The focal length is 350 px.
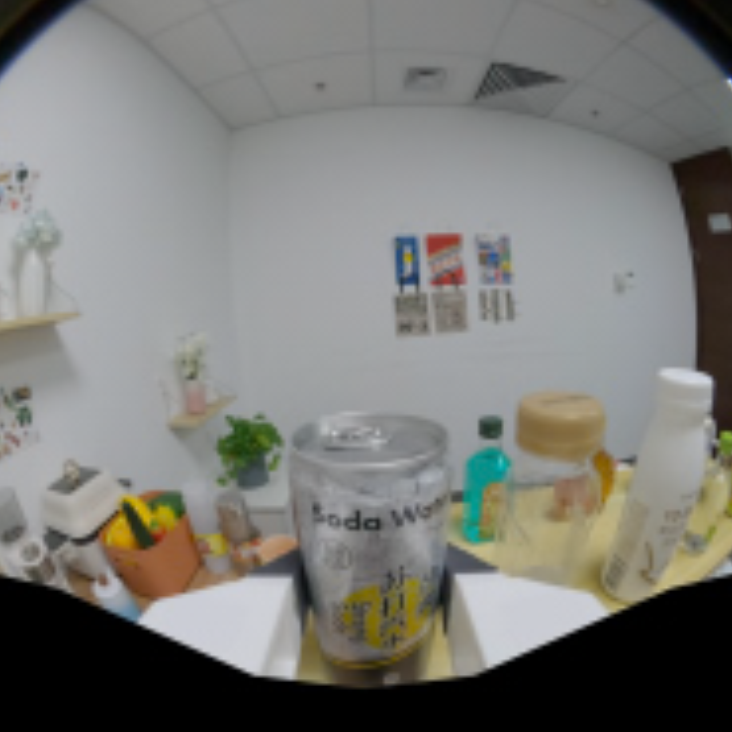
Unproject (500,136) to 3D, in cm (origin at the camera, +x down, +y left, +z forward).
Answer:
(-146.1, -84.6, 169.7)

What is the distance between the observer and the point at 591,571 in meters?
0.173

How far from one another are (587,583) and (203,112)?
2202 mm

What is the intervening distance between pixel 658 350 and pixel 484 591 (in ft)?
9.221

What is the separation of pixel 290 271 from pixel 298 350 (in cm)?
45.7

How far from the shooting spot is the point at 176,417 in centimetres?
121.8

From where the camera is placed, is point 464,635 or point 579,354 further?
point 579,354

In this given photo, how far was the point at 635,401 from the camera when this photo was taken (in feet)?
6.351

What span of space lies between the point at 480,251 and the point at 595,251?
84.3 cm

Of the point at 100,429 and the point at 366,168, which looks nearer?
the point at 100,429

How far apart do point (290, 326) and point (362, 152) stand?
1124 mm

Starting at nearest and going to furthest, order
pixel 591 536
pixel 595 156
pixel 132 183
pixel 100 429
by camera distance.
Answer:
pixel 591 536
pixel 100 429
pixel 132 183
pixel 595 156

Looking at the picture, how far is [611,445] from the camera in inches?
78.42

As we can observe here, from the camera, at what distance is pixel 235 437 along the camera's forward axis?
129.0 centimetres

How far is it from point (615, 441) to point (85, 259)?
3049 millimetres

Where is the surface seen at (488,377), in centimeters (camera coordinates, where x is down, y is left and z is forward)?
(6.6, -72.0, 194.5)

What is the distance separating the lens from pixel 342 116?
171.6 centimetres

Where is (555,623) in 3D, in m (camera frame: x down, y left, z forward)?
(0.059, -0.044, 0.053)

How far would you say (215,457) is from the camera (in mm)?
1544

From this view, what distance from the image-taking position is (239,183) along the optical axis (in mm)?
1799

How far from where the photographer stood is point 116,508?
1.850 ft

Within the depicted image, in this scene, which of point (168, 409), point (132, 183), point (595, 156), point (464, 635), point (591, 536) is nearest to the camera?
point (464, 635)
